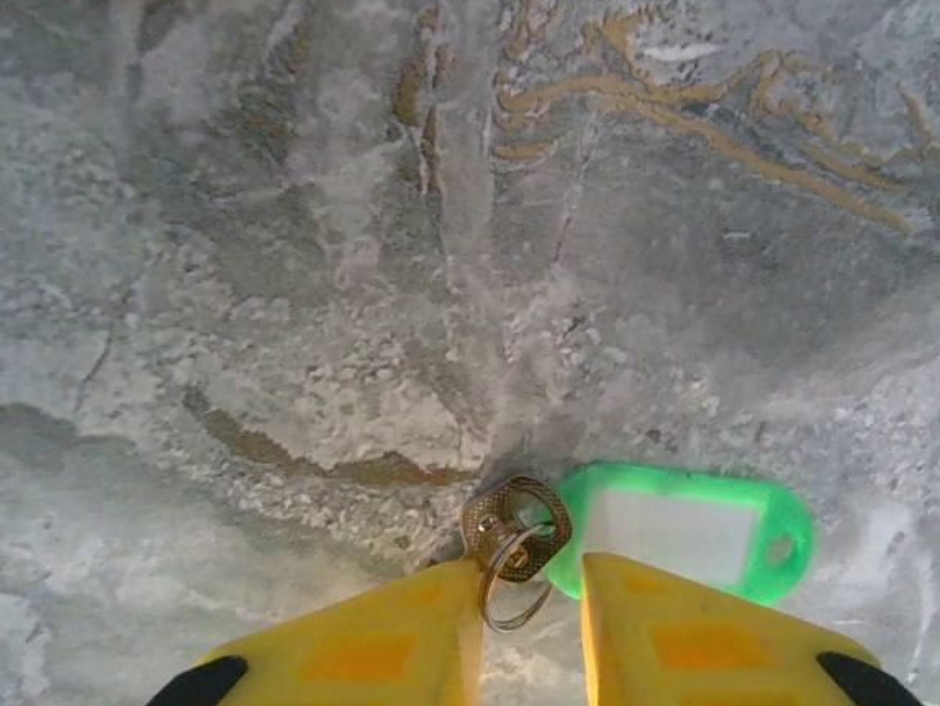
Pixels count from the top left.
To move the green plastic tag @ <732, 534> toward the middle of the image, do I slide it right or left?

left

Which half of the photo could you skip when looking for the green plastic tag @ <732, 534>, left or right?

left

